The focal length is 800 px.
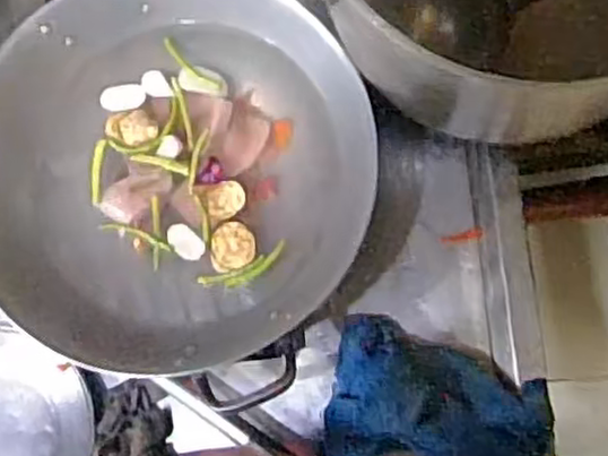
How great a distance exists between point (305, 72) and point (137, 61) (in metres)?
0.168

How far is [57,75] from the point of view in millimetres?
748

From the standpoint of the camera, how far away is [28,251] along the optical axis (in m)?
0.718

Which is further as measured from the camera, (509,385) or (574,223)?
(574,223)

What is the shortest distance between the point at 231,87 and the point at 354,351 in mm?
281

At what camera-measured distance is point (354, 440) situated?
2.315 ft

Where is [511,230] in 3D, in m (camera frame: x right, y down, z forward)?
(0.193, 0.002, 0.741)

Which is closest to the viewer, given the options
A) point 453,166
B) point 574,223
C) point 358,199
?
point 358,199

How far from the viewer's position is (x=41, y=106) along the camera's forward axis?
29.27 inches

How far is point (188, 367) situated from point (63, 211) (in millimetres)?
194

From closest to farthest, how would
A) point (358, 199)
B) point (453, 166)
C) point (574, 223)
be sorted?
point (358, 199) < point (453, 166) < point (574, 223)

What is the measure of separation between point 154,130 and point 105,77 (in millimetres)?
73

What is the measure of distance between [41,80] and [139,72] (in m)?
0.091

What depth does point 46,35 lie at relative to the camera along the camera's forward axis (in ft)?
2.417

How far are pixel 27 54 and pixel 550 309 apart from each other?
1095mm

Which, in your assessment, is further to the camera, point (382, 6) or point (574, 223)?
point (574, 223)

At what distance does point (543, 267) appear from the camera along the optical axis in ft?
4.911

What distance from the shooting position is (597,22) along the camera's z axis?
0.629m

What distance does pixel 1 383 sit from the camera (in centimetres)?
77.9

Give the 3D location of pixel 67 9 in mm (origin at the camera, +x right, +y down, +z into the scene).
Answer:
(-214, -197, 738)

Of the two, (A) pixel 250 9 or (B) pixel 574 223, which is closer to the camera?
(A) pixel 250 9

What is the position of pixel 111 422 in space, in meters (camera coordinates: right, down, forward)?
(-0.178, 0.181, 0.739)

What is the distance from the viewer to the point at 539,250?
149.5cm
